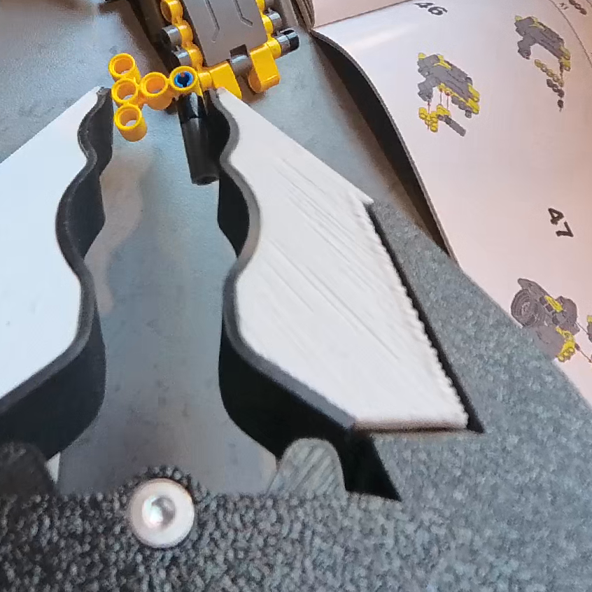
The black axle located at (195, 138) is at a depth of 14 cm.
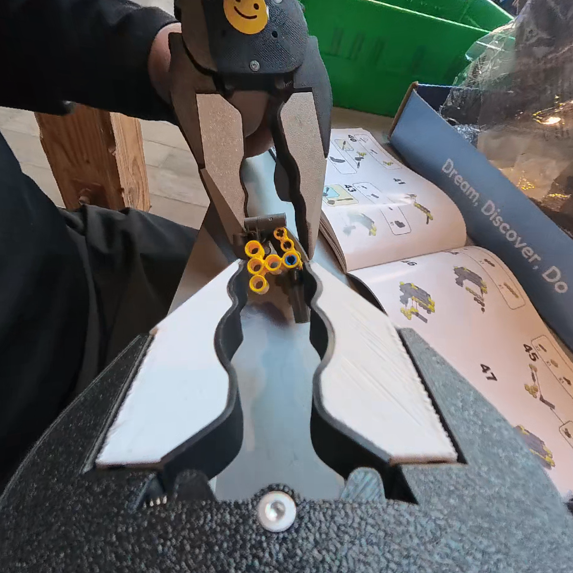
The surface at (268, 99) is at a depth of 22 cm.
